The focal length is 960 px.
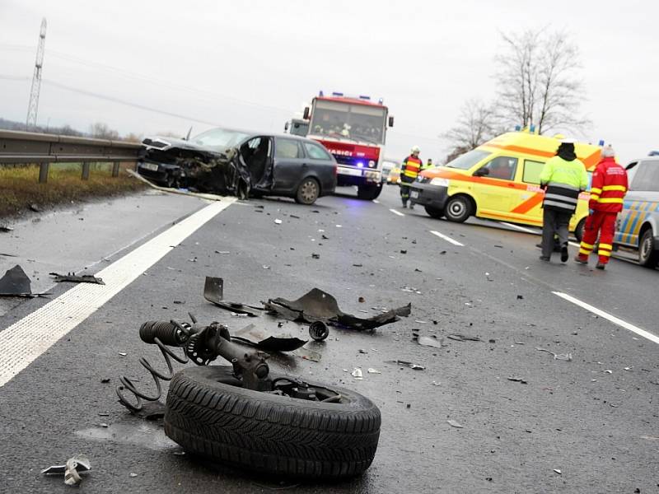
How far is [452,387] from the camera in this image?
17.1ft

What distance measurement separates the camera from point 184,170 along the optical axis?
765 inches

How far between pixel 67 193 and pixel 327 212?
7.50m

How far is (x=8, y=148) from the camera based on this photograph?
11.5 m

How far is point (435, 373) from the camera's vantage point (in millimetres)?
5508

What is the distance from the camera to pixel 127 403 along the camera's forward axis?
3.88m

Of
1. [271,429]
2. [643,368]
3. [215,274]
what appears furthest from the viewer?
[215,274]

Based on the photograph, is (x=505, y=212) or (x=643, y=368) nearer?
(x=643, y=368)

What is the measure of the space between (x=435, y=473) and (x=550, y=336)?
3.89 meters

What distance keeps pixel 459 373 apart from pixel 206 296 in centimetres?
201

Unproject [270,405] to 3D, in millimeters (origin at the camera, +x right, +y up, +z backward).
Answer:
(-203, -547, -3301)

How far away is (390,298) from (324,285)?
2.11 feet

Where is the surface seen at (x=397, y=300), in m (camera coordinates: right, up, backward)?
(0.59, -0.46, -8.27)

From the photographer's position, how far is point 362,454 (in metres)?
3.46

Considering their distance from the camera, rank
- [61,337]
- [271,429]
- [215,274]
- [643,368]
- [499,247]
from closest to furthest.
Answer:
[271,429]
[61,337]
[643,368]
[215,274]
[499,247]

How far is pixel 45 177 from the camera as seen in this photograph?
1356 centimetres

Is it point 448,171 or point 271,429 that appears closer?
point 271,429

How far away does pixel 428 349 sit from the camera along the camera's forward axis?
20.4 ft

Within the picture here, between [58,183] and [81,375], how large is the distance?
10.5 meters

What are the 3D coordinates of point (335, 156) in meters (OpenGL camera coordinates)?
(0.18, 2.69, -28.25)

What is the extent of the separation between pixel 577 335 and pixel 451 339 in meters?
1.43

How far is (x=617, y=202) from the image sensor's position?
590 inches

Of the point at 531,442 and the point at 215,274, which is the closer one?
the point at 531,442
